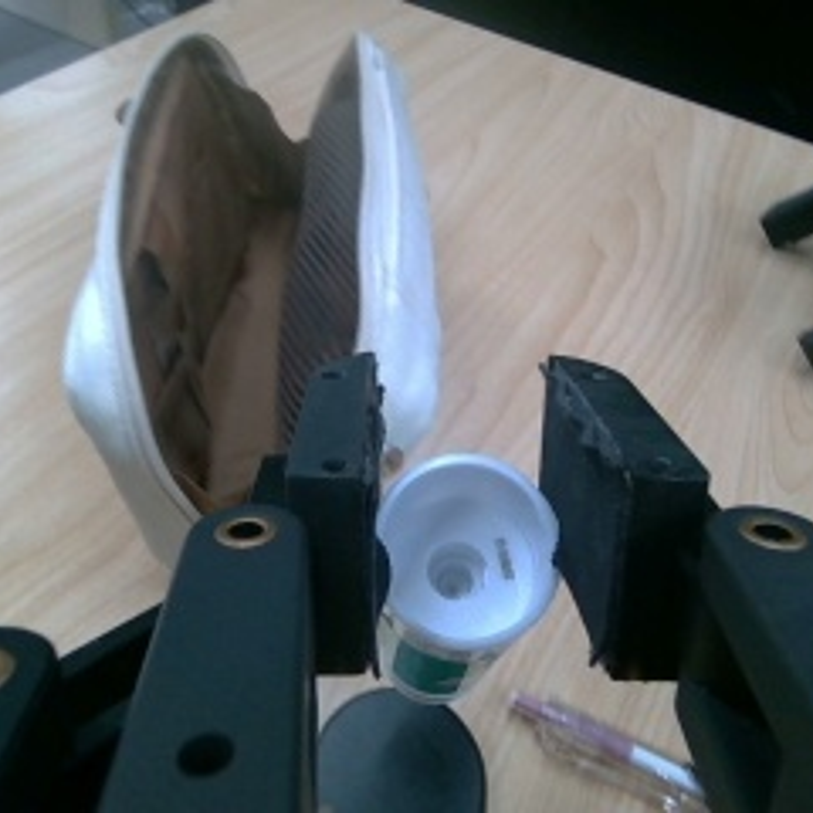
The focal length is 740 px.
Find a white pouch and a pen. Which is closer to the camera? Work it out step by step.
White pouch: pixel (262, 276), depth ≈ 34.2 cm
Pen: pixel (580, 740), depth ≈ 22.4 cm
Comparison: 22.4 < 34.2
Closer to the camera: pen
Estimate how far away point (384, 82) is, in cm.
26.0
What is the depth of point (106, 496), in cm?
26.6
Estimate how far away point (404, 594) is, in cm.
9.9
